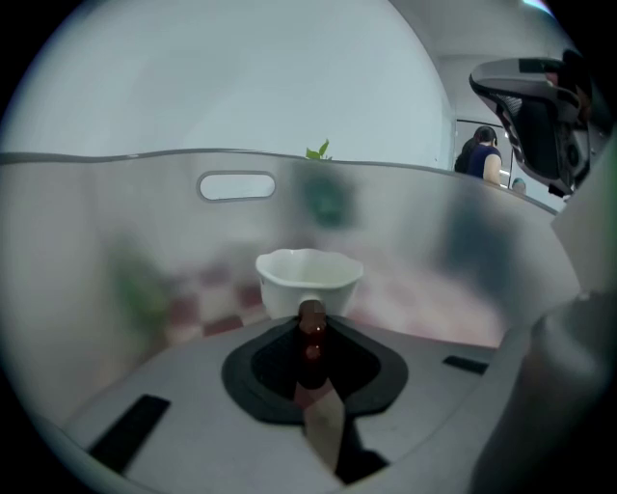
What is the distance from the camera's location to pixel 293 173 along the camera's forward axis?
0.172 metres

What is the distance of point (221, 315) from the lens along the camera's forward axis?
0.614ft

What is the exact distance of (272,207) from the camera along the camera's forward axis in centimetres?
17.4

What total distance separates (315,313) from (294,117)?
454 millimetres

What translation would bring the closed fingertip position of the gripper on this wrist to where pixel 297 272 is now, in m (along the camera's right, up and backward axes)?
(-0.022, 0.023, -0.054)

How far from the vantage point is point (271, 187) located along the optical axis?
0.162 metres

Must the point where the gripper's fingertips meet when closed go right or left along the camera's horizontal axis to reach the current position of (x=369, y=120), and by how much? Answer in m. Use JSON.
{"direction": "right", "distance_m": 0.231}

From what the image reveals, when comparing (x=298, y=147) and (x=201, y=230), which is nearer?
(x=201, y=230)

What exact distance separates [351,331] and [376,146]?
0.708 meters

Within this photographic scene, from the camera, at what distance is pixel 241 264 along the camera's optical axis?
17.8 centimetres

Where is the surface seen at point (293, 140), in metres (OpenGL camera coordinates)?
(-0.044, 0.290, -0.343)

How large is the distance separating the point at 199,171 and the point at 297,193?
0.119 meters

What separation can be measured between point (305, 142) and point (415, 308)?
1.657 feet

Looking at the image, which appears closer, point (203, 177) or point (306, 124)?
point (203, 177)

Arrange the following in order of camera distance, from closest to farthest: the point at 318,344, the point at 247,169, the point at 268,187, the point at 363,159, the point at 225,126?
the point at 318,344
the point at 247,169
the point at 268,187
the point at 225,126
the point at 363,159

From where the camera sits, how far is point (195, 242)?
5.14 inches

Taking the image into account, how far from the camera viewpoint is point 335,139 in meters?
0.410

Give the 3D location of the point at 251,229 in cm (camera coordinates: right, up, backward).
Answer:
(-7.1, 2.1, -16.8)

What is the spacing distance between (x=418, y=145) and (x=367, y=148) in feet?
1.798

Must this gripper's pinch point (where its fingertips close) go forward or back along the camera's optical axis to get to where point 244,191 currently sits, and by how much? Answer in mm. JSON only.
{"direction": "forward", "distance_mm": 35}

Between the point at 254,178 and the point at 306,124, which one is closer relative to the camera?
the point at 254,178

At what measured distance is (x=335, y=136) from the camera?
1.321 ft

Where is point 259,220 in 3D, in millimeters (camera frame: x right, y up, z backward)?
(-61, 32, -171)

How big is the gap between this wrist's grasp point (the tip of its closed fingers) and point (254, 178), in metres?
0.150

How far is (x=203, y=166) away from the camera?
0.360 feet

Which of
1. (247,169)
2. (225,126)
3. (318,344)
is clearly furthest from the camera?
(225,126)

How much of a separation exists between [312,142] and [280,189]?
316 mm
